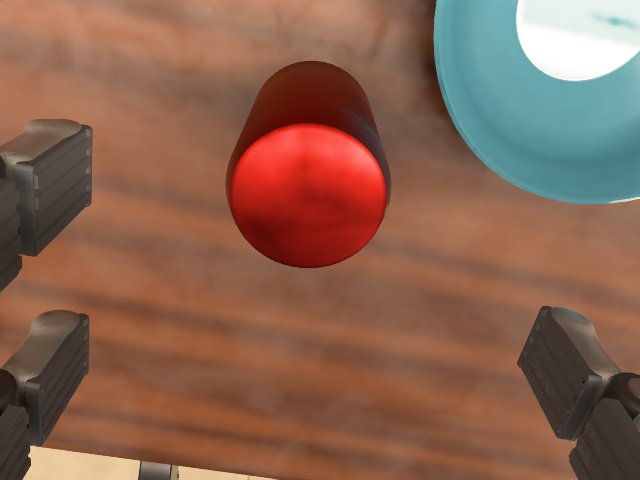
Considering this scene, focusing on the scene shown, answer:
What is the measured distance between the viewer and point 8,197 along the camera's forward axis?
100mm

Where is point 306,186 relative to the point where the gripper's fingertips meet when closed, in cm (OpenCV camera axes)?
(-0.4, -3.8, 6.3)

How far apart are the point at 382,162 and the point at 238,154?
0.054 meters

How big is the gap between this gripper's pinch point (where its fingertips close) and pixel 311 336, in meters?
0.234

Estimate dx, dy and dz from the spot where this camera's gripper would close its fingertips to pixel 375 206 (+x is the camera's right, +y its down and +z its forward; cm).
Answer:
(2.2, -3.0, 6.6)

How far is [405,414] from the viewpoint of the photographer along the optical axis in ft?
1.357

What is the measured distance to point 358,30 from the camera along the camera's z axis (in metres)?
0.295

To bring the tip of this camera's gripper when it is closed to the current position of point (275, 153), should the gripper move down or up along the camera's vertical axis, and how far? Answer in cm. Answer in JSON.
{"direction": "up", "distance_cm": 4.9}

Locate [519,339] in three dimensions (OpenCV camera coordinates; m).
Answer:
(0.133, 0.066, 0.383)

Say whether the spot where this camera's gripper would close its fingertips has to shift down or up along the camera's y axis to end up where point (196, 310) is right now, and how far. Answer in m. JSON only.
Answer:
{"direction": "down", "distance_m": 0.028}

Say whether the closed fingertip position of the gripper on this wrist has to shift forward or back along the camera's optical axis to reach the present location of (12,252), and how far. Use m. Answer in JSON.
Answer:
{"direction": "back", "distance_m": 0.048}

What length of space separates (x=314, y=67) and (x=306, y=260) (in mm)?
109

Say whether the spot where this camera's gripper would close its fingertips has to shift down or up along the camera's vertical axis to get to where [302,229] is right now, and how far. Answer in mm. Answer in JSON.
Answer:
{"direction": "up", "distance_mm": 22}

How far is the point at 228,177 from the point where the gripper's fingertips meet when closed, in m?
0.086

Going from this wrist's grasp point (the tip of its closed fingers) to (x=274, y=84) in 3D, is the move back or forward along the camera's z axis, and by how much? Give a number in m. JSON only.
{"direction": "forward", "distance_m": 0.119}

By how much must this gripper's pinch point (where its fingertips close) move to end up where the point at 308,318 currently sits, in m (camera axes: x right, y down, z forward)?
(-0.007, 0.034, 0.223)

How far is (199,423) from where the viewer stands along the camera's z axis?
1.371 ft

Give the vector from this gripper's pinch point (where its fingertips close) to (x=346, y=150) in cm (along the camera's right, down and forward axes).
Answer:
(1.1, -5.0, 5.6)

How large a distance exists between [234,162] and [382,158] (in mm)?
56

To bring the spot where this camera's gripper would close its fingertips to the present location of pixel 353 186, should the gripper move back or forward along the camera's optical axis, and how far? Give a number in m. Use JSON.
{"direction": "forward", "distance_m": 0.063}
